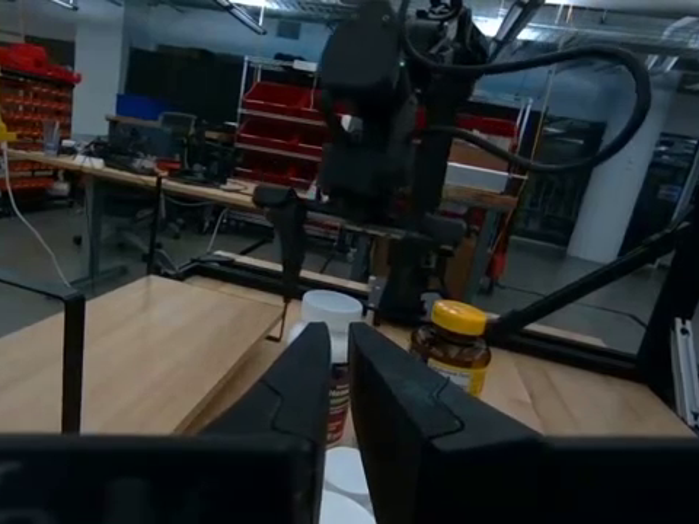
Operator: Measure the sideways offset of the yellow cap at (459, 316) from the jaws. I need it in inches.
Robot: right: 4.9 in
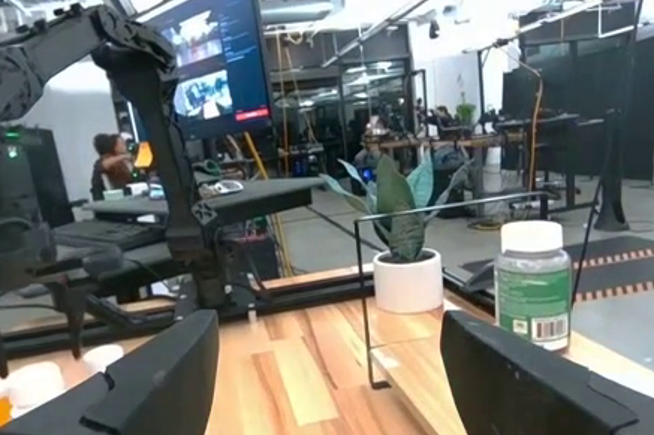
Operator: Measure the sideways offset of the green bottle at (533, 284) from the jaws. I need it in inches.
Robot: right: 7.8 in
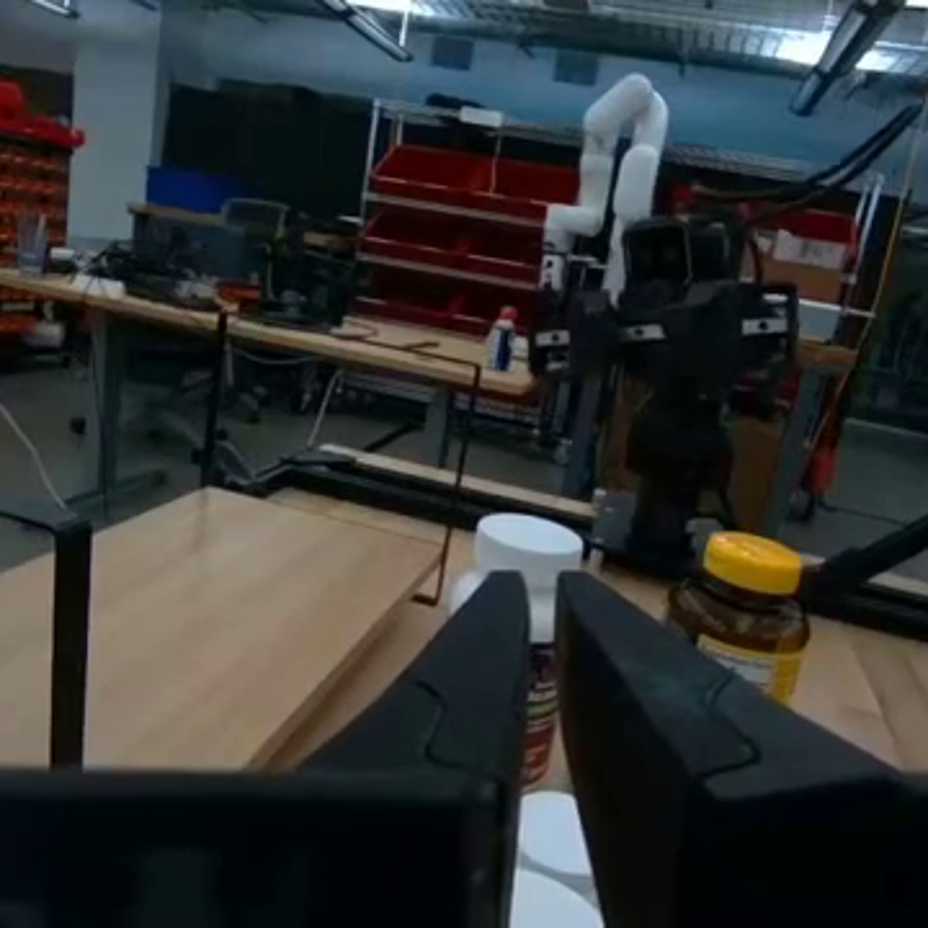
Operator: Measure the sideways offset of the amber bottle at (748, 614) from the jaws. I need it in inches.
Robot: right: 5.0 in
